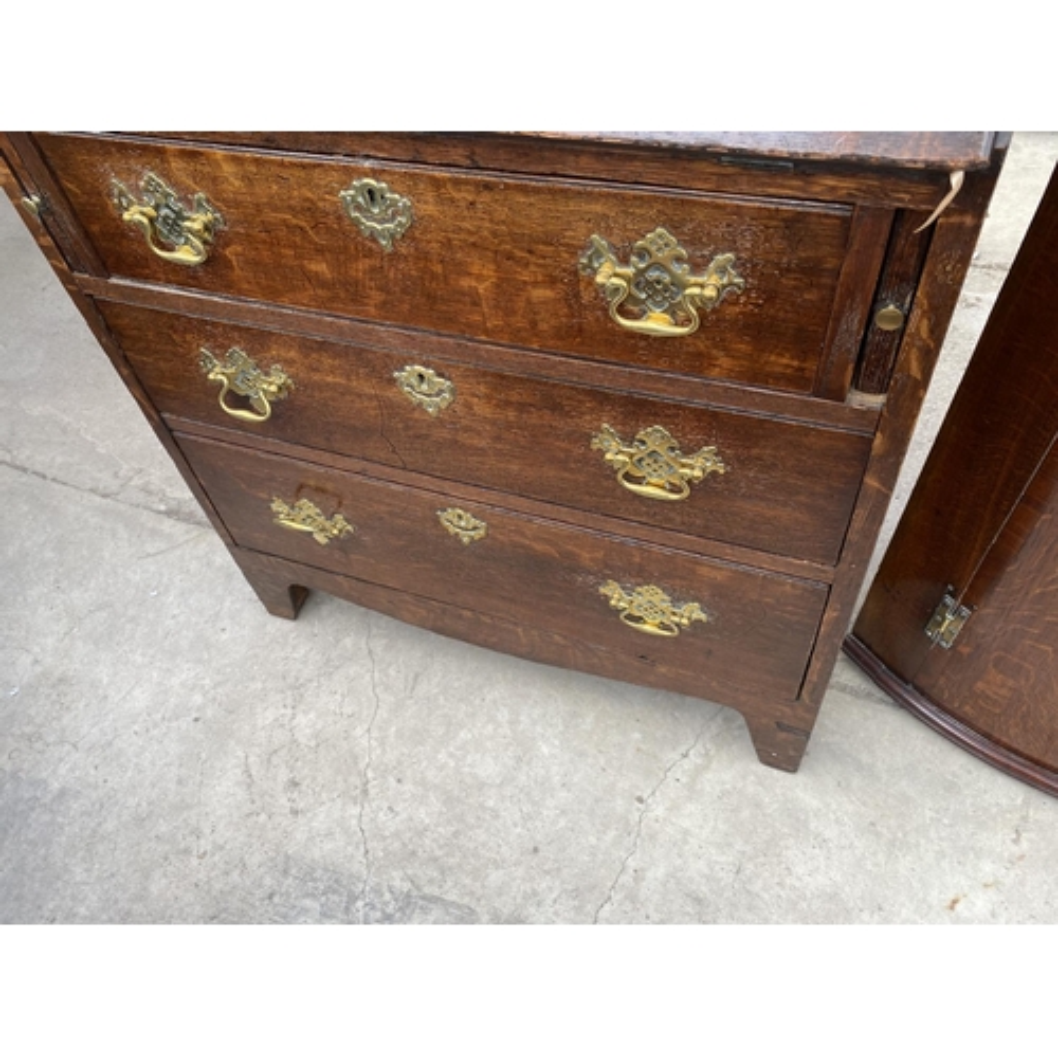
1. Depth check: which is nearer the camera, the brass hardware at 659,284 or the bottom drawer at 521,570?
the brass hardware
2. Please, the length of the bottom drawer at 521,570 in centimetres?
70.0 cm
3. Give me the longest visible dimension of the middle drawer at 506,430. Use centimetres.
70.5 cm
4. Where along the depth axis is the top drawer at 483,257, counting from the camera in centimetres?
104.9 cm
5. I'd like the real length of the top drawer at 483,257, please. Use centimetres.
66.9 cm
6. Can u tell how long the brass hardware at 659,284 is
Use centimetres.
13.0 cm
